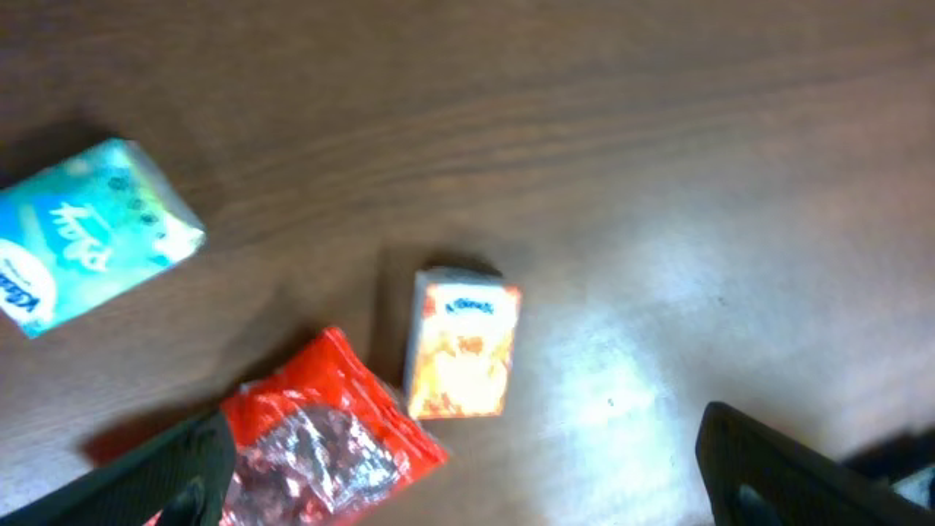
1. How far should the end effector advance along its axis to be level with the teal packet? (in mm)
Roughly 101 mm ahead of the tips.
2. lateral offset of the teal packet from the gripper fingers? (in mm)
145 mm left.
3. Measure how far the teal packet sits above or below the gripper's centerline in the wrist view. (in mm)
Roughly 4 mm up.
